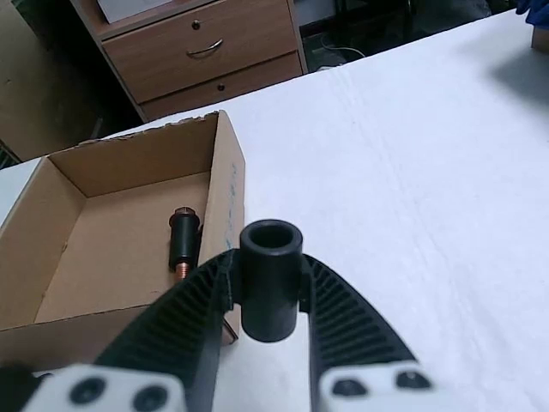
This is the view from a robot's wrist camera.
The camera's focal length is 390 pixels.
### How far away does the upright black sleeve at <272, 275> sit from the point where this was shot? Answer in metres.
Roughly 0.116 metres.

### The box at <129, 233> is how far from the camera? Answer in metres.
Approximately 0.283 metres.

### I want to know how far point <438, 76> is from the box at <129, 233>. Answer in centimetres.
About 26.1 centimetres, straight-line.

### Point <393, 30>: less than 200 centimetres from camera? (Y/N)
Y

